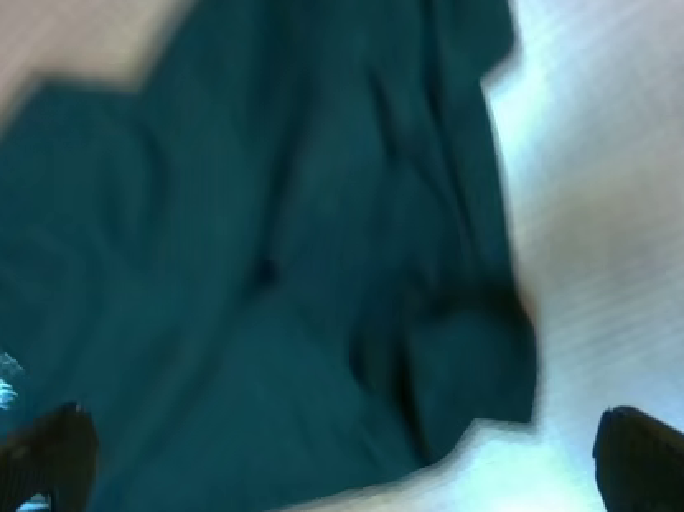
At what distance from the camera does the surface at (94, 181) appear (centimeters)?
Approximately 31.1cm.
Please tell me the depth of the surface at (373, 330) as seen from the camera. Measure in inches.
Around 11.3in.
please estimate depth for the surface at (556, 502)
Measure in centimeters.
The surface at (556, 502) sits about 27.8cm away.
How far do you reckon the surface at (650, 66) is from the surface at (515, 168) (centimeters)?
Somewhere around 7.0cm.
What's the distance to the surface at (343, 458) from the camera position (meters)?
About 0.309m from the camera.
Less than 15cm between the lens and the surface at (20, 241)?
No
